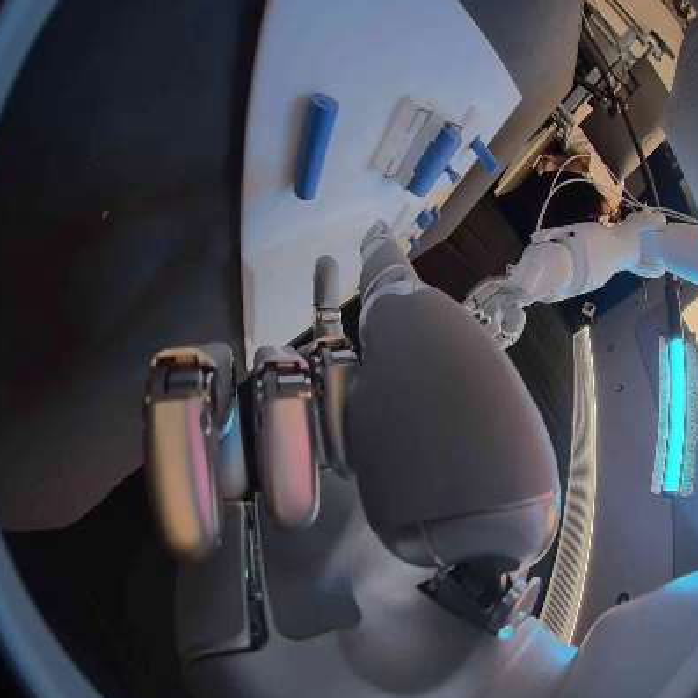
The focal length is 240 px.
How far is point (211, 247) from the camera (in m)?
0.121
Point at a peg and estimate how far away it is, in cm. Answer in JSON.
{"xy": [315, 145], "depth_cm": 10.2}
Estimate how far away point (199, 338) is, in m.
0.170
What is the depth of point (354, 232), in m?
0.244
